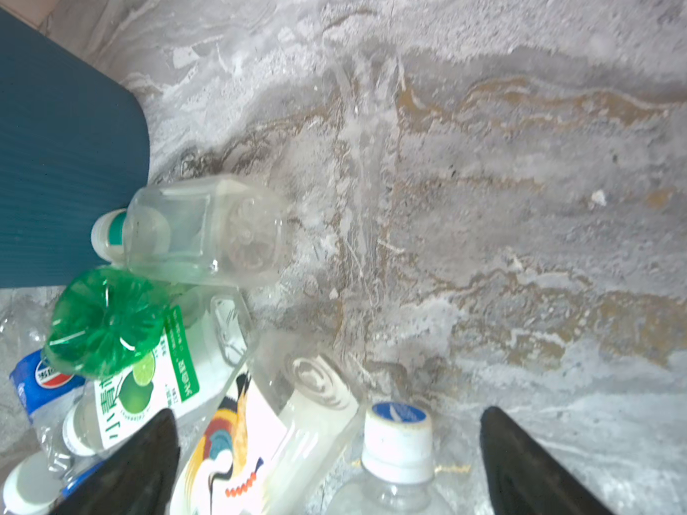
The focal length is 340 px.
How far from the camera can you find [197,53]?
0.28 meters

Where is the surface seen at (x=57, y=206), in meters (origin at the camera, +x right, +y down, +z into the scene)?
(-0.209, -0.036, 0.232)

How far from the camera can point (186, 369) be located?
0.20 meters

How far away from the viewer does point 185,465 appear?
0.17 m

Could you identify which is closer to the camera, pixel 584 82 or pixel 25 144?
pixel 584 82

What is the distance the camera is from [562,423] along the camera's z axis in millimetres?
161

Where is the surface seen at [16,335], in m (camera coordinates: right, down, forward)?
(-0.362, 0.080, 0.357)

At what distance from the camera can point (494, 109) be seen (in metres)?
0.18

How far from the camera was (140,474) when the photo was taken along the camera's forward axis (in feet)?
0.25

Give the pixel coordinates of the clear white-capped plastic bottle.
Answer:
(389, 487)

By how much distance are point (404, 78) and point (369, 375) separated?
16.8cm

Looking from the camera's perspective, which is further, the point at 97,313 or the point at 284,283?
the point at 284,283

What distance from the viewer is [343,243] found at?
0.21 m

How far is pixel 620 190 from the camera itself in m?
0.16

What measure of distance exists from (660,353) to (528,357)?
0.05 m

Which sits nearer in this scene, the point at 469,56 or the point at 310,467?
the point at 310,467

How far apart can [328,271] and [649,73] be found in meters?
0.18

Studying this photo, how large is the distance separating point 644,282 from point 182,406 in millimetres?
241
